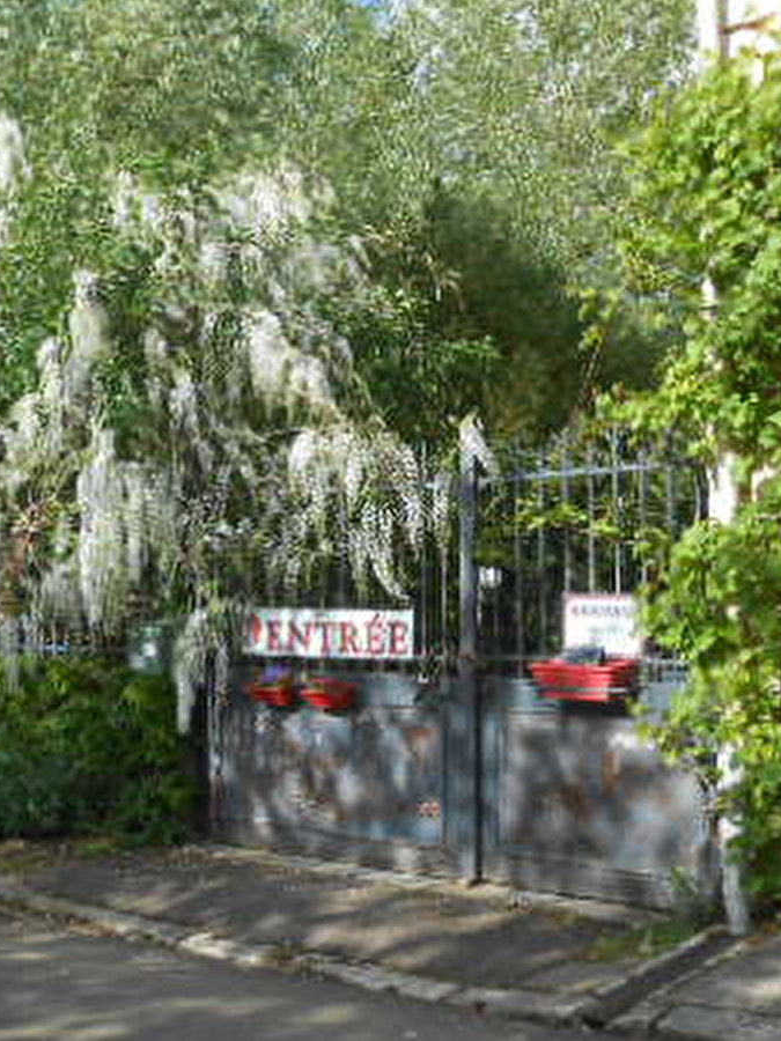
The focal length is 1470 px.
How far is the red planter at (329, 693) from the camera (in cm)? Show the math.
Edge pixels: (300, 691), (358, 698)
Actual span ≈ 36.1 cm
Apparent span = √((358 − 300)² + (698 − 691)²) = 58 px
Depth = focal length × actual span ÷ apparent span = 1470 × 36.1 ÷ 58 = 914.9 cm
